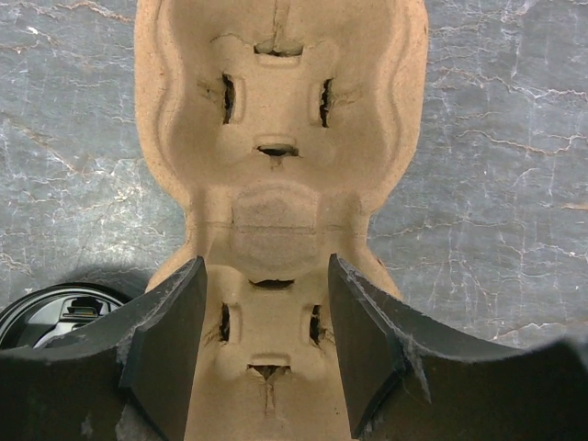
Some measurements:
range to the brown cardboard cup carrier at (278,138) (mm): 185
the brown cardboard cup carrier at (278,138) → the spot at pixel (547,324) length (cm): 21
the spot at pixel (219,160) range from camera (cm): 17
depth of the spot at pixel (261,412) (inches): 7
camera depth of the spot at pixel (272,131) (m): 0.19
